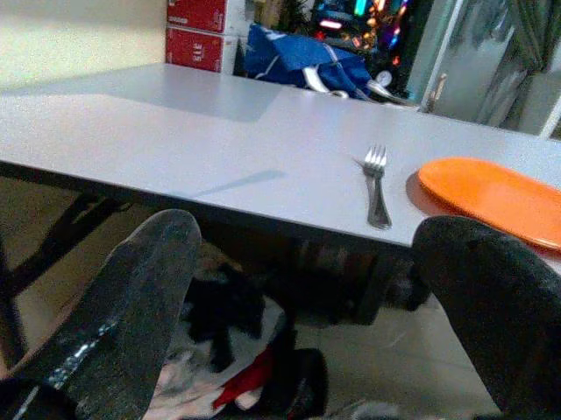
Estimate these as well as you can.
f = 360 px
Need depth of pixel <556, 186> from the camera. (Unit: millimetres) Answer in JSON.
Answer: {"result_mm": 526}
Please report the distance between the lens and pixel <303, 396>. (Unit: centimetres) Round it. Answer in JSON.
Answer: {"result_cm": 81}
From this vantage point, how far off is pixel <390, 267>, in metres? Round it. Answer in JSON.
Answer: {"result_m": 1.07}
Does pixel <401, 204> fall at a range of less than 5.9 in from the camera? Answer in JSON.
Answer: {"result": false}
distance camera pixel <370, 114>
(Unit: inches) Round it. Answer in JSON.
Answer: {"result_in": 30}
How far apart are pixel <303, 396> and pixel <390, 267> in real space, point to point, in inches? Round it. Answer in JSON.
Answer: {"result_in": 18}
